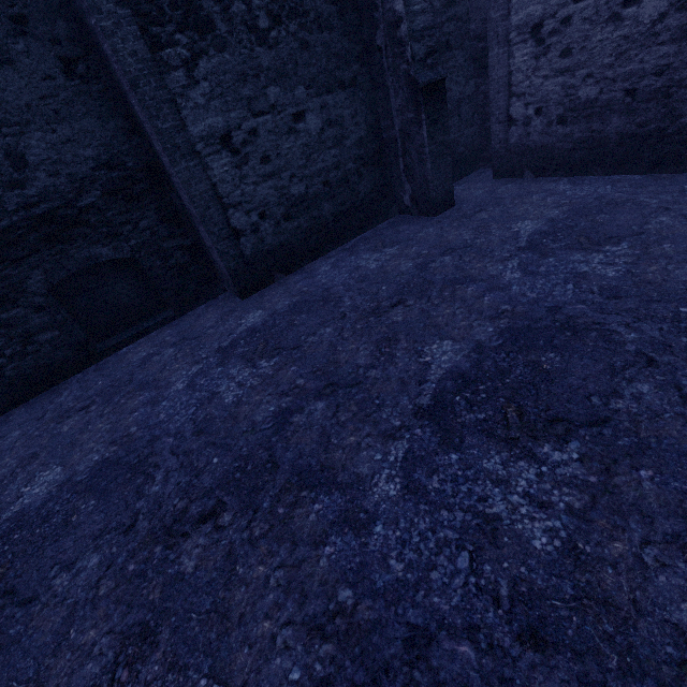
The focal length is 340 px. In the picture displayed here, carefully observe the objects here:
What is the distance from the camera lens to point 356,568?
2.27 metres

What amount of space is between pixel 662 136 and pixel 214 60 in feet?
22.9

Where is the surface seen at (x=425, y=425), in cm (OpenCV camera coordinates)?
(72, 72, 302)

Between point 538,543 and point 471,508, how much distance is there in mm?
417

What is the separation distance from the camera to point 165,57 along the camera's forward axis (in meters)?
4.68

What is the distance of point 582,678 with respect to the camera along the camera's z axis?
1620mm

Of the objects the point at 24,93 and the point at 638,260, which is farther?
the point at 24,93

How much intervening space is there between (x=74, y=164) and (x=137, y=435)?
4.12m

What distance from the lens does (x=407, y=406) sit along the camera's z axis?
3.26 meters

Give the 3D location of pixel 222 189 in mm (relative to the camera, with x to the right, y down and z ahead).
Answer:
(-1979, -2524, 5629)

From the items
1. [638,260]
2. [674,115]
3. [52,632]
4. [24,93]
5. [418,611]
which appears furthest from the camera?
[674,115]

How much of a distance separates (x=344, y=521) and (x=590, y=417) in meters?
2.05

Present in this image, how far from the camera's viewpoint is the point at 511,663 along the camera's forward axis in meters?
1.72

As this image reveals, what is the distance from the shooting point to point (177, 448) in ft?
12.1

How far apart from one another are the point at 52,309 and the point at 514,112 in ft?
30.0

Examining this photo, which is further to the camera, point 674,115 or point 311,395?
point 674,115

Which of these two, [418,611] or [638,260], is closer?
[418,611]

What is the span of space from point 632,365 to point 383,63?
6.31 m

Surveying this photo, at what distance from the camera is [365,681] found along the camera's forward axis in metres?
1.83

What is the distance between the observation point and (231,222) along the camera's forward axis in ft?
19.3

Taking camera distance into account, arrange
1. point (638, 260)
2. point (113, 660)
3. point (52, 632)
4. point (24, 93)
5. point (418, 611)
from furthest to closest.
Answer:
point (24, 93) → point (638, 260) → point (52, 632) → point (113, 660) → point (418, 611)

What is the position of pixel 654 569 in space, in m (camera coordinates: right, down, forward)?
(1.68, 1.22, 1.85)

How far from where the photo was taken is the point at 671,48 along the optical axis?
16.0 ft
